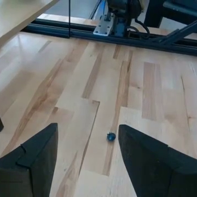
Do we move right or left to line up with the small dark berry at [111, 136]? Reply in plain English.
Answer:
Measured against the claw, the small dark berry at [111, 136] lies right.
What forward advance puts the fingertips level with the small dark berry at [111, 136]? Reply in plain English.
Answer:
The gripper's remaining advance to be level with the small dark berry at [111, 136] is 0.176 m.
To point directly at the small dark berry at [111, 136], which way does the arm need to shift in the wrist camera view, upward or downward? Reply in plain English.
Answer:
Seen from the hand camera, aiming at the small dark berry at [111, 136] calls for a shift down.
